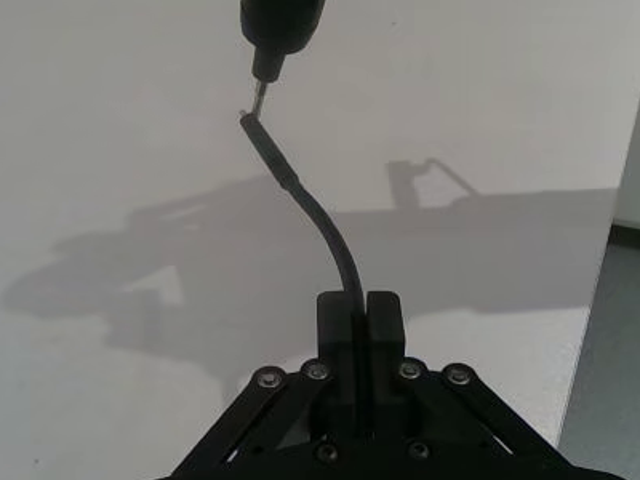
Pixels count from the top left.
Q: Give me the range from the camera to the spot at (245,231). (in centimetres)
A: Close to 33.2cm.
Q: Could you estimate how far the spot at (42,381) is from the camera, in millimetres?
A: I'd say 284mm.
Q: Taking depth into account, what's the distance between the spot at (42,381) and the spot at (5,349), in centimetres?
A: approx 2.6cm
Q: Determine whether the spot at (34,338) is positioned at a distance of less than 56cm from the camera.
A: yes
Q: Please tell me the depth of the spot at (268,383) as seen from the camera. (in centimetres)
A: Depth: 14.3cm.
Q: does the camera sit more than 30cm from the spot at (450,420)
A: no
